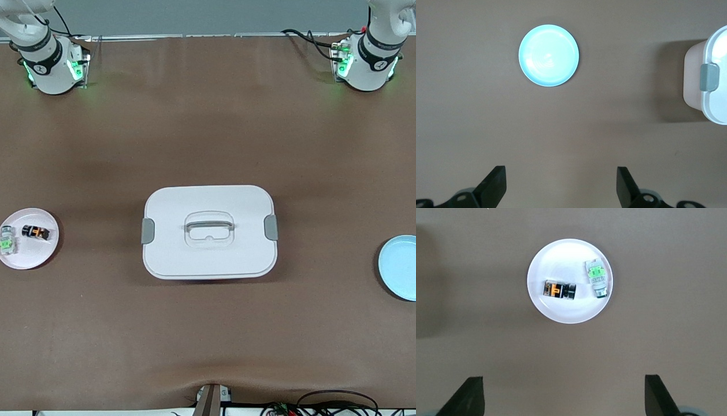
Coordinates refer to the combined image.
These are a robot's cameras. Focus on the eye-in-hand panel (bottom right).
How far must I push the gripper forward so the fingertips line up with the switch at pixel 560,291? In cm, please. 41 centimeters.
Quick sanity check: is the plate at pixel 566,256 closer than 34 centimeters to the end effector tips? No.
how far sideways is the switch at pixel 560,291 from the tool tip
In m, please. Left: 0.03 meters.
